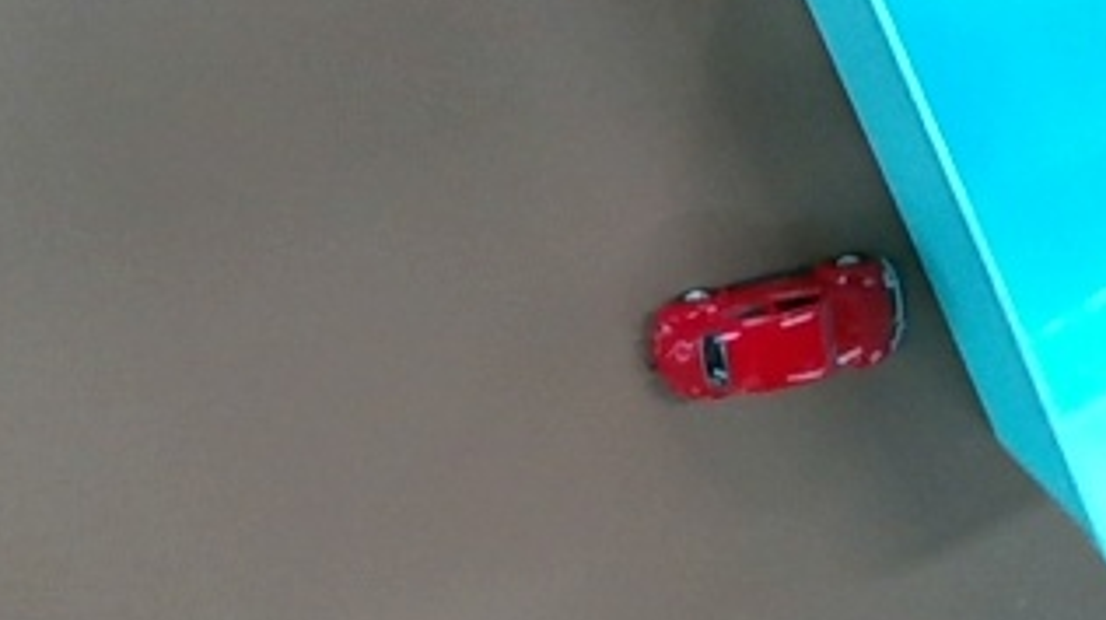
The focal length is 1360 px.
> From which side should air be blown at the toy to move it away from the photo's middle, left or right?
Left
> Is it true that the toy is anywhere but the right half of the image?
No
